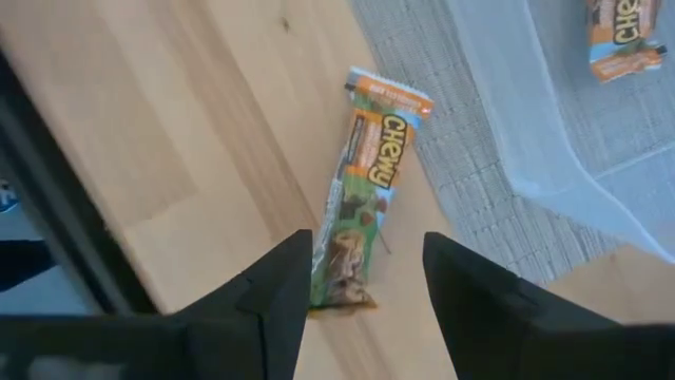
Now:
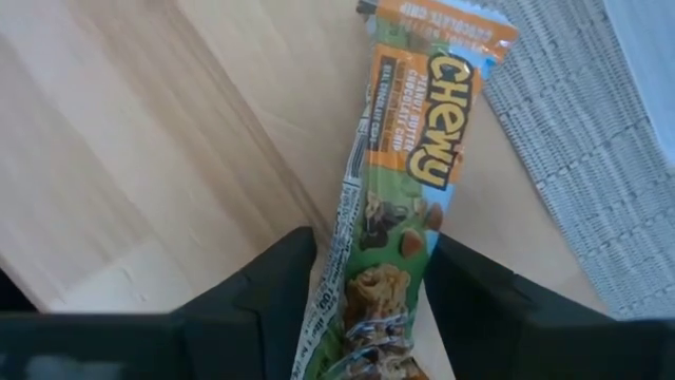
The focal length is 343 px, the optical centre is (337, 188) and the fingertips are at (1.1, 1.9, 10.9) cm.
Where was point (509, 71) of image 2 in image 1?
[426, 124]
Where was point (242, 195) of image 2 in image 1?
[260, 183]
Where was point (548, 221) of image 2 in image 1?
[441, 214]
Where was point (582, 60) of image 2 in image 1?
[467, 121]
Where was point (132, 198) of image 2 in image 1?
[189, 170]
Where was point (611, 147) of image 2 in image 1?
[481, 174]
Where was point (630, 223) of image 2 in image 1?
[489, 221]
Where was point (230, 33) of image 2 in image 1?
[268, 90]
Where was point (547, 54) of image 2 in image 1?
[447, 115]
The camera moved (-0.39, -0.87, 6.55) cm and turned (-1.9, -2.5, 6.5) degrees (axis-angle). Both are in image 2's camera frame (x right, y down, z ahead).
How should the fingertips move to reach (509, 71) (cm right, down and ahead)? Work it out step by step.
Same point in image 1: (426, 124)
Lens distortion: small
Corrected for the turn = (426, 124) rotated by (1.9, 2.5, -6.5) degrees = (434, 101)
Disparity in x = 434 - 509 = -75 px
Pixels from centre = 434 - 337 = 97 px
Depth = (focal length × move right - pixels from centre × move ahead) / disparity = (343 × (-0.39) - 97 × 6.55) / (-75) = (-133.77 - 635.35) / (-75) = -769.12 / (-75) = 10.3 cm
Right of the camera = (x - centre x) × depth / focal length = (509 - 337) × 10.3 / 343 = 5.2 cm
Down from the camera = (y - centre y) × depth / focal length = (71 - 188) × 10.3 / 343 = -3.5 cm
Offset = (right, down, depth) - fingertips = (5.2, -3.5, 10.3) - (1.1, 1.9, 10.9) = (4.1, -5.4, -0.6) cm
Between the fingers? no
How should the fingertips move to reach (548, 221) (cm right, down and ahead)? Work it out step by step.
Same point in image 1: (441, 214)
Lens distortion: small
Corrected for the turn = (441, 214) rotated by (1.9, 2.5, -6.5) degrees = (459, 190)
Disparity in x = 459 - 548 = -89 px
Pixels from centre = 459 - 337 = 122 px
Depth = (focal length × move right - pixels from centre × move ahead) / disparity = (343 × (-0.39) - 122 × 6.55) / (-89) = (-133.77 - 799.1) / (-89) = -932.87 / (-89) = 10.5 cm
Right of the camera = (x - centre x) × depth / focal length = (548 - 337) × 10.5 / 343 = 6.5 cm
Down from the camera = (y - centre y) × depth / focal length = (221 - 188) × 10.5 / 343 = 1.0 cm
Offset = (right, down, depth) - fingertips = (6.5, 1.0, 10.5) - (1.1, 1.9, 10.9) = (5.4, -0.9, -0.4) cm
Between the fingers? no
